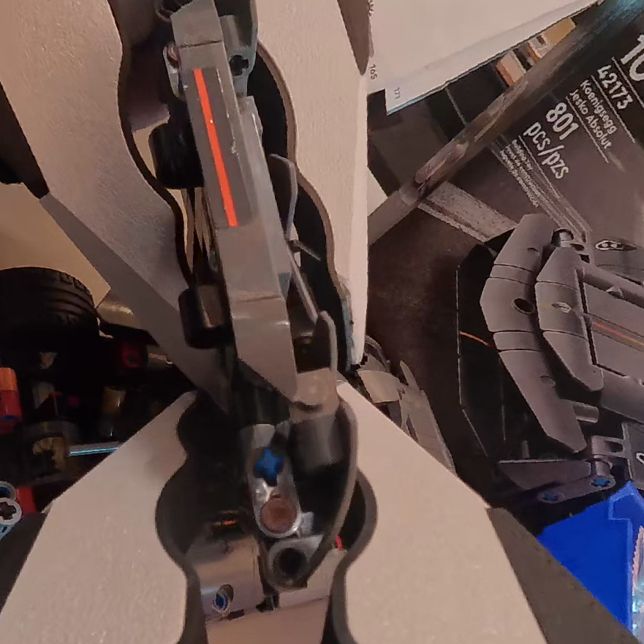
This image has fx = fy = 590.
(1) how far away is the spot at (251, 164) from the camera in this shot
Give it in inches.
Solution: Estimated at 3.9 in.
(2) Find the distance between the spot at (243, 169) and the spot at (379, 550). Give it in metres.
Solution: Approximately 0.062 m.
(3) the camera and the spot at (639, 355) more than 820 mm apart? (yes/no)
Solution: no
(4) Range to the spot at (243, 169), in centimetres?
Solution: The depth is 9.8 cm.
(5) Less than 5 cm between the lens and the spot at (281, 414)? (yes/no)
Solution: no
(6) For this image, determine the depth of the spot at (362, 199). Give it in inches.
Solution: It's about 5.9 in away.
